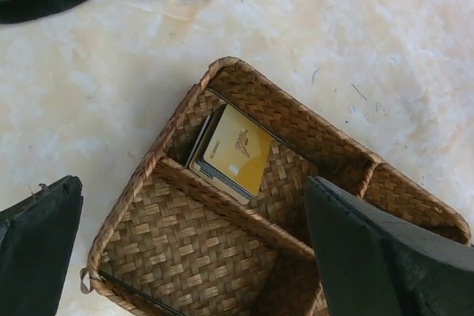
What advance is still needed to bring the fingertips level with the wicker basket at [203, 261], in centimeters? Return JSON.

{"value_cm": 5.1}

